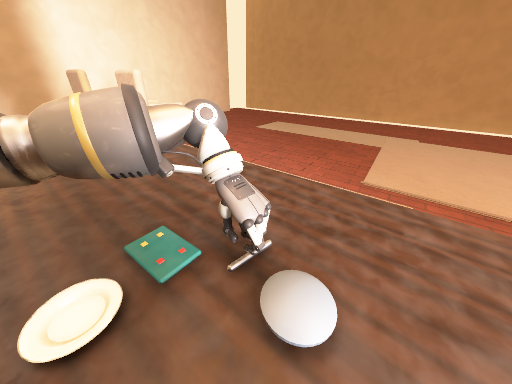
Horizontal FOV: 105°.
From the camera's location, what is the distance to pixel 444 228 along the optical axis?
16.98 inches

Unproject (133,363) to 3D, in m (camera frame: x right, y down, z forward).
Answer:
(-0.133, 0.186, 0.212)

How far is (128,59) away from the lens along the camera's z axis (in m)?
4.91

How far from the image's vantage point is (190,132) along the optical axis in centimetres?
27.2

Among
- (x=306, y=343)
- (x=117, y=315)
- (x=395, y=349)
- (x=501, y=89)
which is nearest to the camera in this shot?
(x=306, y=343)

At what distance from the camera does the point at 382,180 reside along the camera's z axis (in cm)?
240.9

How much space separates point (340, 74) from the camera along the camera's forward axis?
6.86m

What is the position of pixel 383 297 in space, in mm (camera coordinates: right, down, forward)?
(187, 155, 286)

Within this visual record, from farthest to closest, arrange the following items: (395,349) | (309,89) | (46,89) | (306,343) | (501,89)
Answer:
(309,89) → (501,89) → (46,89) → (395,349) → (306,343)

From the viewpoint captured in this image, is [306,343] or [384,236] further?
[384,236]

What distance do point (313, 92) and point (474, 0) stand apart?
425.7cm

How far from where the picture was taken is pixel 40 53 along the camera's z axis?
3.76 m

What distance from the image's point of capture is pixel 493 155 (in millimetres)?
3461

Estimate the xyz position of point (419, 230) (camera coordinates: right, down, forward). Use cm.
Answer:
(35.5, 8.4, 42.3)

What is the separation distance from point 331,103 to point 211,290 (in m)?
8.42

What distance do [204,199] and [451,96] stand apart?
805.8 centimetres

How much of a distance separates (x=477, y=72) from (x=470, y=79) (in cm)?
17.4

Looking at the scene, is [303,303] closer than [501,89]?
Yes

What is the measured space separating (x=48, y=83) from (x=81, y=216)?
223.04 inches

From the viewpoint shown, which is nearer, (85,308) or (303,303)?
(303,303)

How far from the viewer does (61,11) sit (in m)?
3.82

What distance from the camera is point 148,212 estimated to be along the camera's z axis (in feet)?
1.50

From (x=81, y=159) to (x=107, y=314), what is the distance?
0.628 ft
